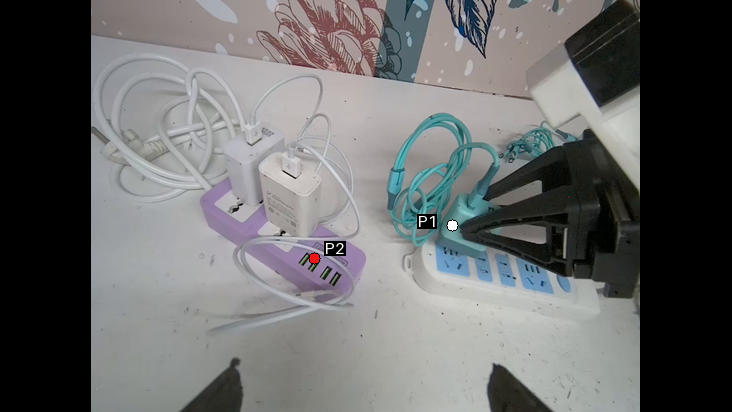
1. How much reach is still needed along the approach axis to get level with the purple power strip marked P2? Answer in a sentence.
Along the tool axis, the purple power strip marked P2 sits beyond the tool tip by 131 mm.
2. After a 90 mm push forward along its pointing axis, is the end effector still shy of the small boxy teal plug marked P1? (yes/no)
yes
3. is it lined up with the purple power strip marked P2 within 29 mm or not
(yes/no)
no
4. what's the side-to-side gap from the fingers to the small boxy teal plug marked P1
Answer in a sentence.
Relative to the jaws, the side-to-side position of the small boxy teal plug marked P1 is 77 mm to the right.
